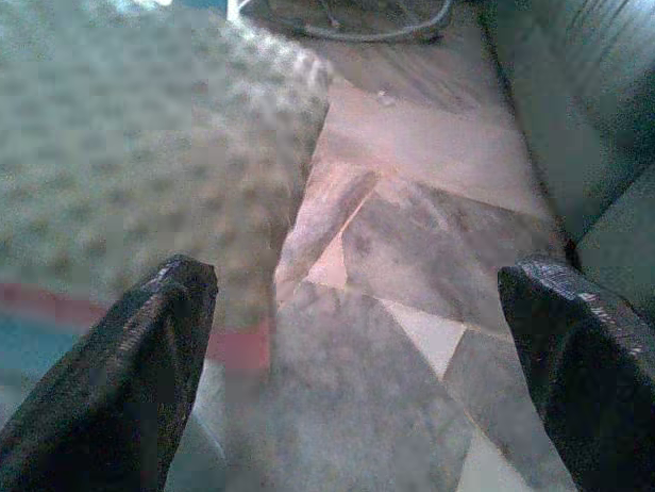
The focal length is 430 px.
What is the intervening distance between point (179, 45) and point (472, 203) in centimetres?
68.0

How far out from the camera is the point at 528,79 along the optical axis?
88.7cm

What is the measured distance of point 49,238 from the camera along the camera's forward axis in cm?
17.2

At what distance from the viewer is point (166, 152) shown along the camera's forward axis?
7.66 inches

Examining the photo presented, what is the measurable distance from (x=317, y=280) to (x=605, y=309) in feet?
2.012

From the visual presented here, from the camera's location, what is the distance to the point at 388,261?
0.721 meters

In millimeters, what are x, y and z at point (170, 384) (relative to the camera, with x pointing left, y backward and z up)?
(28, -77, -25)

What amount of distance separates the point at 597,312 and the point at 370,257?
65.5 cm

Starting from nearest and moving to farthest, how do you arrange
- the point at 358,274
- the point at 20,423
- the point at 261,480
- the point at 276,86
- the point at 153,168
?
the point at 20,423, the point at 153,168, the point at 276,86, the point at 261,480, the point at 358,274

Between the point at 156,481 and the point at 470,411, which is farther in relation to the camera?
the point at 470,411

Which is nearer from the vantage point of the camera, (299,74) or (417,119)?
(299,74)

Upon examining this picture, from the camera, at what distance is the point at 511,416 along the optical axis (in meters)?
0.569

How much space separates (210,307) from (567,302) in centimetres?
7.3

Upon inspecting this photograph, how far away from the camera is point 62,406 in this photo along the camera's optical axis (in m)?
0.056

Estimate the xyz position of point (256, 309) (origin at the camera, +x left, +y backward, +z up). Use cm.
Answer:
(3.1, -19.0, -2.8)

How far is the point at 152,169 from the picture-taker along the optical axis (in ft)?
0.617

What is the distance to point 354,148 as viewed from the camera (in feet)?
2.942

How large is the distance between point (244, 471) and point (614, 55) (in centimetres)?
69.9

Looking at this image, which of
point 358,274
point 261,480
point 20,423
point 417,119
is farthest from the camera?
point 417,119

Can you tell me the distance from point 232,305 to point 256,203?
0.151 feet

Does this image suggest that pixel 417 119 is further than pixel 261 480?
Yes

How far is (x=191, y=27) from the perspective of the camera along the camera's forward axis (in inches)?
10.95

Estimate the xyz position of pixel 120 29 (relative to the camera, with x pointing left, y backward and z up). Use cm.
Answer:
(12.4, -25.8, 13.0)
